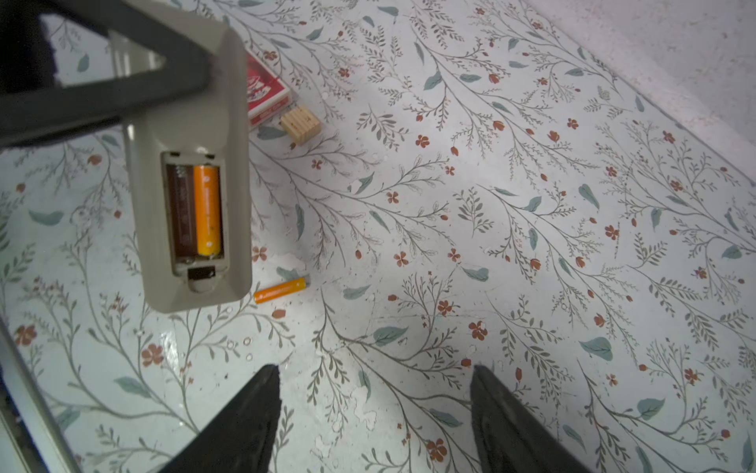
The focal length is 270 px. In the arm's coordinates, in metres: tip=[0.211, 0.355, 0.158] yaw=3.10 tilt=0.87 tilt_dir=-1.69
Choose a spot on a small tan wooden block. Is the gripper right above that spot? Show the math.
Small tan wooden block: pixel (300, 123)
Spot straight below the gripper: (357, 363)
Error right in the image ≈ -0.065 m
Error up in the image ≈ 0.213 m
Image right, in the arm's axes = (cos(yaw), sin(yaw)) = (cos(3.10), sin(3.10)) = (-0.999, 0.042)
Image up, in the arm's axes = (-sin(yaw), cos(yaw)) = (-0.042, -0.999)
Move = error right × image right + error up × image up = -0.065 × (-0.999, 0.042) + 0.213 × (-0.042, -0.999) = (0.056, -0.216) m
New position = tip + move = (0.211, 0.355) + (0.056, -0.216) = (0.267, 0.139) m
Distance to move = √(0.056² + (-0.216)²) = 0.223 m
Lined up (within 0.02 m)? 0.223 ≥ 0.02, so no
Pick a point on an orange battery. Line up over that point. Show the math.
Orange battery: pixel (206, 173)
Spot straight below the gripper: (357, 363)
Error right in the image ≈ -0.078 m
Error up in the image ≈ 0.082 m
Image right, in the arm's axes = (cos(yaw), sin(yaw)) = (cos(3.10), sin(3.10)) = (-0.999, 0.042)
Image up, in the arm's axes = (-sin(yaw), cos(yaw)) = (-0.042, -0.999)
Move = error right × image right + error up × image up = -0.078 × (-0.999, 0.042) + 0.082 × (-0.042, -0.999) = (0.074, -0.085) m
New position = tip + move = (0.211, 0.355) + (0.074, -0.085) = (0.285, 0.270) m
Distance to move = √(0.074² + (-0.085)²) = 0.113 m
Already lined up (within 0.02 m)? 0.113 ≥ 0.02, so no
